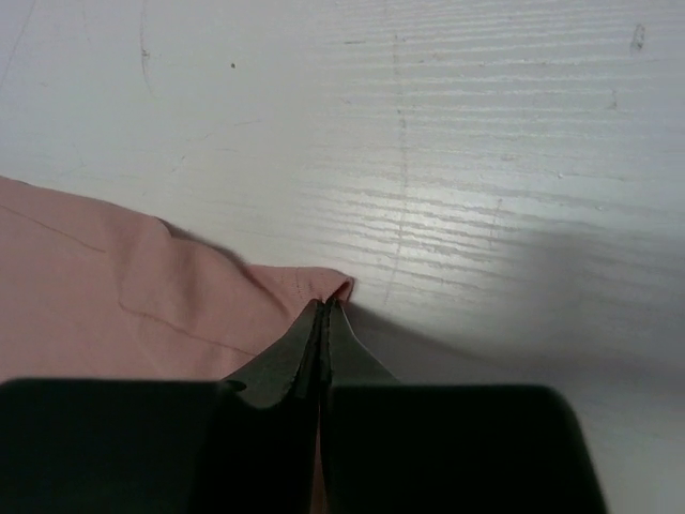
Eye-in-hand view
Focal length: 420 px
Now determine: the point at (656, 418) or the point at (124, 61), which is farther from the camera?
point at (124, 61)
Quick check: how far is the point at (582, 314) from the point at (124, 61) in centimetres? Roughly is fine. Leave out the unit.
22
Is the point at (582, 314) less than 6 cm away from where the picture was taken?
no
What's the camera depth reading for the point at (183, 470) in centimetres? Roughly is fine. Leave out the unit.
3
Where along the depth axis is the point at (569, 186), counting from the camera in centimetres? Roughly is fine. Leave out the unit.
12
At what distance from the camera does the point at (477, 283) appear in centimetres? Roughly is fine. Leave out the unit.
13
Find the depth of the point at (619, 392). Measure in centimetres. Roughly is fine. Leave out the unit.
12
